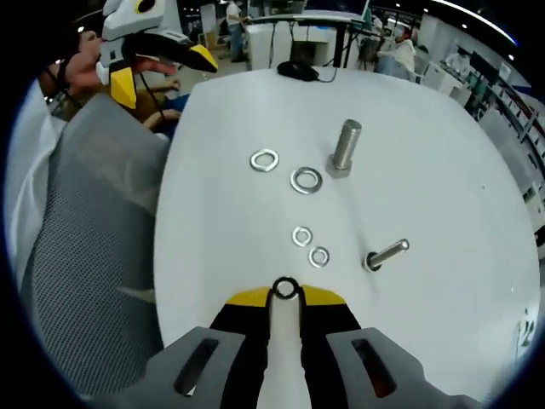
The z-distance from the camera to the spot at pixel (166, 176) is 21.5 centimeters.
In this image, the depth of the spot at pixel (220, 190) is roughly 19.9 centimeters.
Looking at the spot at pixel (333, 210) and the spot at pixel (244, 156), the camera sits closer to the spot at pixel (333, 210).
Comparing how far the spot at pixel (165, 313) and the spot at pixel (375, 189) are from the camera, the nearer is the spot at pixel (165, 313).
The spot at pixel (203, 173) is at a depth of 21.3 centimeters.
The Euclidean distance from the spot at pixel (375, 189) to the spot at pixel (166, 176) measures 27.4 centimeters.
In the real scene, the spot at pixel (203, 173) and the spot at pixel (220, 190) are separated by 4.1 centimeters, point to point.
